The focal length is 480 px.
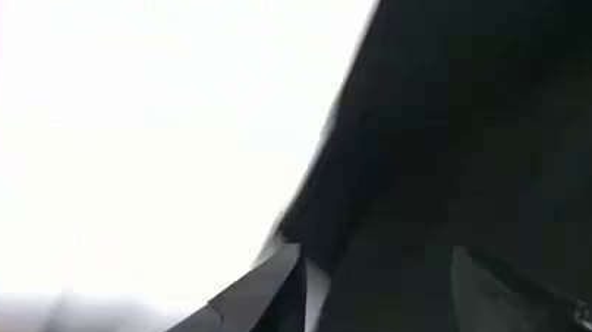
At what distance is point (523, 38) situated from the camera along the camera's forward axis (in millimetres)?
197

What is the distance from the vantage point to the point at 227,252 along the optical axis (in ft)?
0.810

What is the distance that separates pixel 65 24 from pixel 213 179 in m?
0.103

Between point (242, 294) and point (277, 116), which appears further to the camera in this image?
point (277, 116)

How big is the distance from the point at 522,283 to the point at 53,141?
245 millimetres

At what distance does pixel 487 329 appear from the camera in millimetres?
82

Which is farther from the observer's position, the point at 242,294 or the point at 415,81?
the point at 415,81

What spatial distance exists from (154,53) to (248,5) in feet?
0.170

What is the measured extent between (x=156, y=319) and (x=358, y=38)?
18.6cm

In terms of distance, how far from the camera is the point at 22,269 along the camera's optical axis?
0.281 m

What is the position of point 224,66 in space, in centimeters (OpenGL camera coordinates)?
(-3.2, 4.6, -22.6)

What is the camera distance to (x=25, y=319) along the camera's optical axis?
0.290m

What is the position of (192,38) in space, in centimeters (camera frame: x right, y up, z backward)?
(-4.7, 5.9, -22.7)

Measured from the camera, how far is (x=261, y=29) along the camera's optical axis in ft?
0.717

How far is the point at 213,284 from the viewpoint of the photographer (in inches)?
9.96

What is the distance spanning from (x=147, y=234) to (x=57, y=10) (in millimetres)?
118

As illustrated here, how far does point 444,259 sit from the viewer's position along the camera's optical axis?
0.220m

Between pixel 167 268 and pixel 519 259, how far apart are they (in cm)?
17.8

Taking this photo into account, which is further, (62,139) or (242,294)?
(62,139)

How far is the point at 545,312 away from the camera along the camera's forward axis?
0.221ft

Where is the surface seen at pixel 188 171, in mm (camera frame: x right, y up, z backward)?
(-53, -3, -242)
